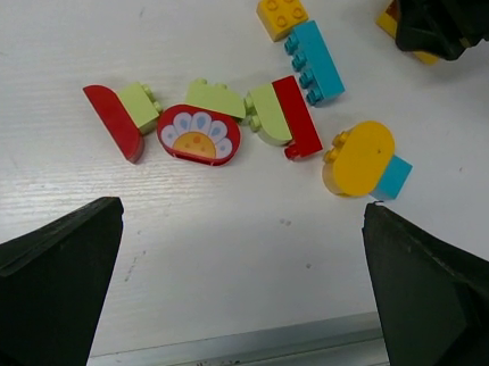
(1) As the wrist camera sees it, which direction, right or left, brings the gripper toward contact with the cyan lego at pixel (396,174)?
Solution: right
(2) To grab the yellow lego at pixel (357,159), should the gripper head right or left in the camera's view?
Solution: right
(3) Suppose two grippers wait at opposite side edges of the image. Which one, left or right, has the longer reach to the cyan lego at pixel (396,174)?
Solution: left
